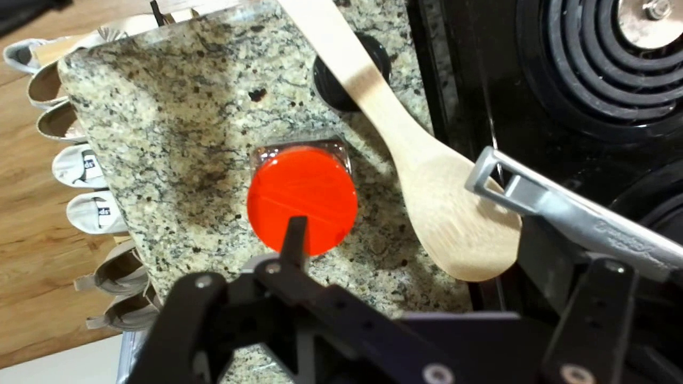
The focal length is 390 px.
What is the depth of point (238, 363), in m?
0.376
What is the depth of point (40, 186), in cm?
113.5
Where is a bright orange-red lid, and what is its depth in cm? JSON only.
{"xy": [302, 183], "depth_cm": 19.1}
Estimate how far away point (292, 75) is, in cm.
31.8
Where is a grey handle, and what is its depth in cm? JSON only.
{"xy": [591, 225], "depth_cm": 18.5}
